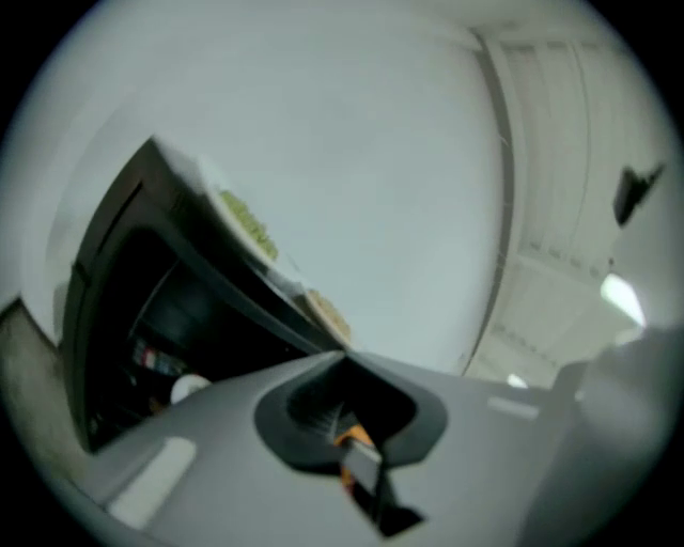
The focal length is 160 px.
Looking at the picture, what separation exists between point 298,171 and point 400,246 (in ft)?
1.559

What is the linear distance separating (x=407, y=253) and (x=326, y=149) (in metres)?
0.520

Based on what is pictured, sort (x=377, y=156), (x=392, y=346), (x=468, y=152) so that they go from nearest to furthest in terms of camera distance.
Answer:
(x=377, y=156) < (x=468, y=152) < (x=392, y=346)

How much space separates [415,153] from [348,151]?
28.3 centimetres

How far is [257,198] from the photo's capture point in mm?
367

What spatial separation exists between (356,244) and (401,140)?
40.8cm

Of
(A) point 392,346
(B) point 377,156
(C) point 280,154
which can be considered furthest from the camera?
(A) point 392,346

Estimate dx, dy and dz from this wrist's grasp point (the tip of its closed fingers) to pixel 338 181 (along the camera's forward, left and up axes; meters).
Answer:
(0.328, 0.023, 0.326)

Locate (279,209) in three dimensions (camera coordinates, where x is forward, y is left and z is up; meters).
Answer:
(0.405, 0.174, 0.173)

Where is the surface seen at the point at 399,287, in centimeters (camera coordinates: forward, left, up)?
(75.6, -27.0, -7.2)

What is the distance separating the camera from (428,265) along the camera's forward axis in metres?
0.788

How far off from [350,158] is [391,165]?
0.527 feet

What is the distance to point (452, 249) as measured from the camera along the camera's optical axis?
2.754ft

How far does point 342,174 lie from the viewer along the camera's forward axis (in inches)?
17.08

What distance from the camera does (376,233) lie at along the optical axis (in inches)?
22.57

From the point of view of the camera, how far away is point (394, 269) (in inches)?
27.20

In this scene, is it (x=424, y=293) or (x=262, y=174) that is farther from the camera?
(x=424, y=293)

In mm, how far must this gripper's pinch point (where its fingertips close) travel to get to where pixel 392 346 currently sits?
1002

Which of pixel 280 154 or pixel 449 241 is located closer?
pixel 280 154

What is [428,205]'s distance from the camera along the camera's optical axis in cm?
62.6

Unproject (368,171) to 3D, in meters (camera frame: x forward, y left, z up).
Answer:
(0.460, -0.079, 0.325)

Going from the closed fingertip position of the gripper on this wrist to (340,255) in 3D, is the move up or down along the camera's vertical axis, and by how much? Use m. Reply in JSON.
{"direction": "up", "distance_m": 0.113}

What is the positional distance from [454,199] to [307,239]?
764 mm

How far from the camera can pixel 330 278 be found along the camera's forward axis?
0.566 m

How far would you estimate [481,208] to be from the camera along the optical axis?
84.2cm

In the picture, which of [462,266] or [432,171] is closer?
[432,171]

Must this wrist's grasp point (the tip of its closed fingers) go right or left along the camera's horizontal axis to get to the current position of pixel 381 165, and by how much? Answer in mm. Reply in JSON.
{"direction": "right", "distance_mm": 116}
